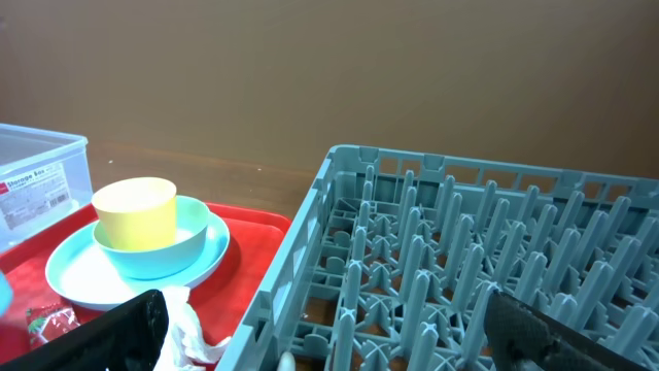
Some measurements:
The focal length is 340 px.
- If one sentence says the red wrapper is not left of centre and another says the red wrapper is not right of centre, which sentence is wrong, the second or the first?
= the first
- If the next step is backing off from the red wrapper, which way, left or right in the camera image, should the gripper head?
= right
